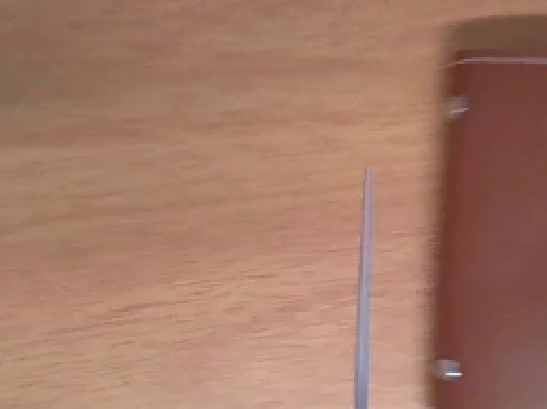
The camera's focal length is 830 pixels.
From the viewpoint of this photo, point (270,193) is 0.233m away.
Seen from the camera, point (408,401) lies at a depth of 0.238m.
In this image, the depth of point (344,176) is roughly 0.234m.
